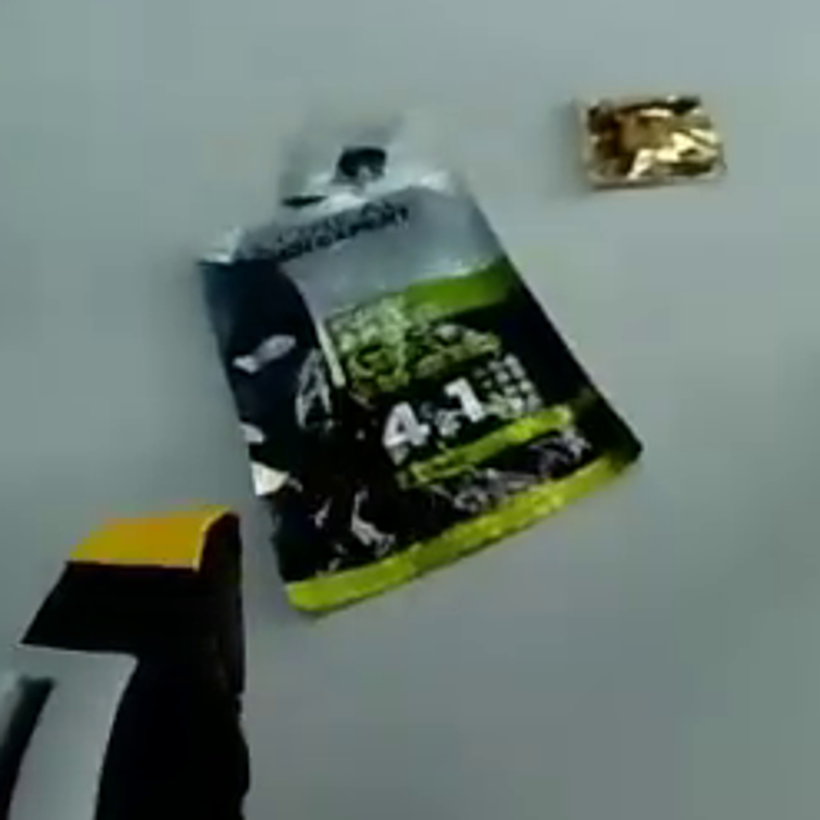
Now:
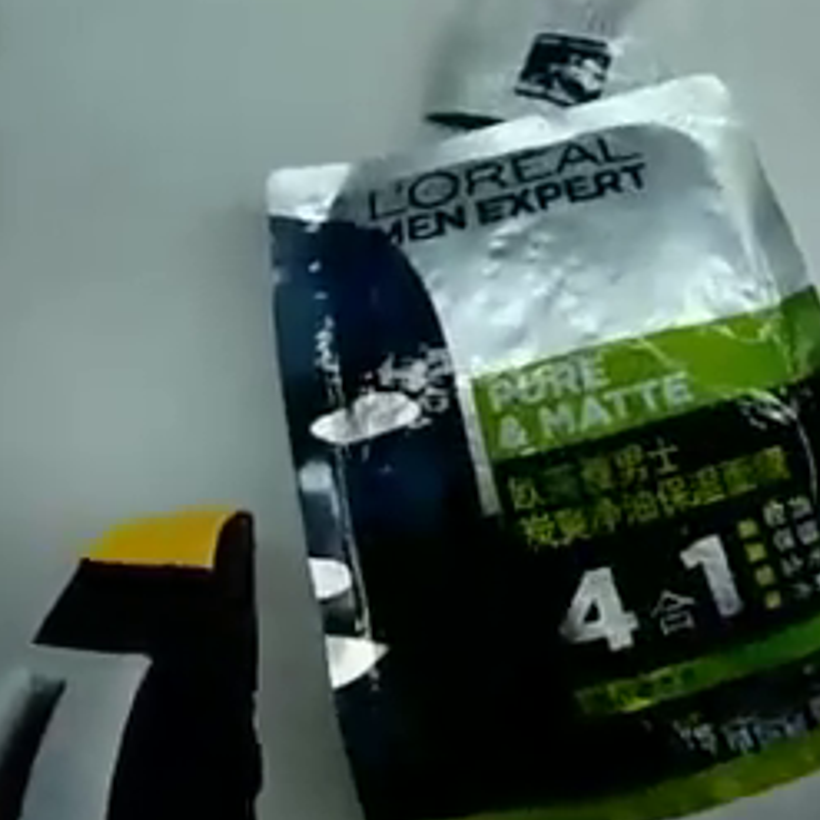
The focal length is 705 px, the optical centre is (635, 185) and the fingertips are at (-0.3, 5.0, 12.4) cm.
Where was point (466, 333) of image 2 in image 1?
[318, 299]
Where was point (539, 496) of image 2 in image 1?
[365, 371]
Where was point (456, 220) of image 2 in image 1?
[306, 248]
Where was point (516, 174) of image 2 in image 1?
[337, 222]
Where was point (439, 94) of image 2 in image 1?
[289, 187]
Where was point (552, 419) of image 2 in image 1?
[367, 333]
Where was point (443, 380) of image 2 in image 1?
[308, 324]
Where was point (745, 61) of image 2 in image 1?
[465, 149]
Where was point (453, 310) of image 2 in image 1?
[309, 290]
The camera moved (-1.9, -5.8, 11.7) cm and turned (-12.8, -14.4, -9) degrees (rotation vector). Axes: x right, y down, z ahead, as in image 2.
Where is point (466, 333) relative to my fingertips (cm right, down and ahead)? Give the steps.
Same point in image 1: (318, 299)
Lens distortion: large, but it mostly cancels out here
Without the rotation = (318, 299) rotated by (12.8, 14.4, 9) degrees = (513, 104)
Disparity in y = 104 - 333 = -229 px
Pixels from centre = 104 - 185 = -81 px
Depth = (focal length * move down - pixels from centre * move ahead) / disparity = (705 * (-5.8) - (-81) * 11.7) / (-229) = (-4089 - (-947.7)) / (-229) = -3141.3 / (-229) = 13.7 cm
Right of the camera ≈ -3.4 cm
Down from the camera ≈ 3.0 cm
From the fingertips = (right, down, depth) - fingertips = (-3.4, 3.0, 13.7) - (-0.3, 5.0, 12.4) = (-3.1, -2.0, 1.3) cm
Between the fingers? no
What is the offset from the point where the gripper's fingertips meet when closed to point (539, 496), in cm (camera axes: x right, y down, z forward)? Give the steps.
Same point in image 1: (365, 371)
Lens distortion: large, but it mostly cancels out here
Without the rotation = (365, 371) rotated by (12.8, 14.4, 9) degrees = (547, 176)
Disparity in y = 176 - 496 = -320 px
Pixels from centre = 176 - 185 = -9 px
Depth = (focal length * move down - pixels from centre * move ahead) / disparity = (705 * (-5.8) - (-9) * 11.7) / (-320) = (-4089 - (-105.3)) / (-320) = -3983.7 / (-320) = 12.4 cm
Right of the camera ≈ -1.8 cm
Down from the camera ≈ 5.9 cm
From the fingertips = (right, down, depth) - fingertips = (-1.8, 5.9, 12.4) - (-0.3, 5.0, 12.4) = (-1.5, 0.9, 0.0) cm
Between the fingers? yes
